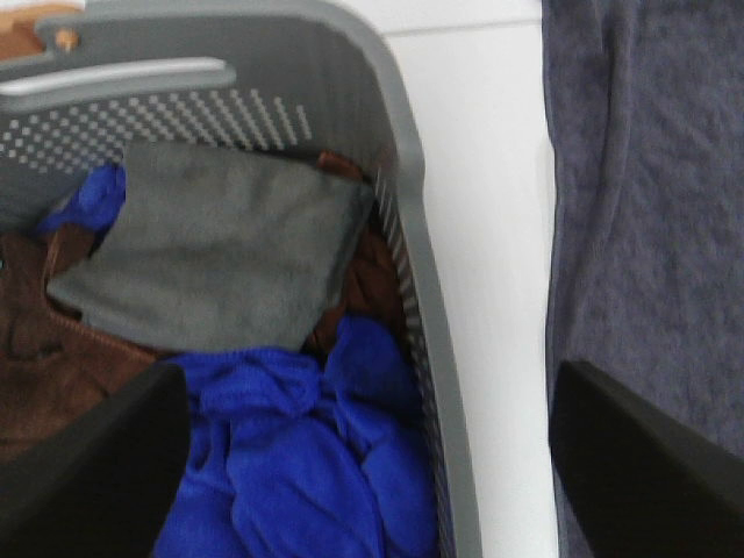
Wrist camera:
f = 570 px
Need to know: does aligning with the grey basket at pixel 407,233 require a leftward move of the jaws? no
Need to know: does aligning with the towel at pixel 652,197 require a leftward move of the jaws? no
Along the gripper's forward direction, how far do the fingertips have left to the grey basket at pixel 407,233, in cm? 12.9
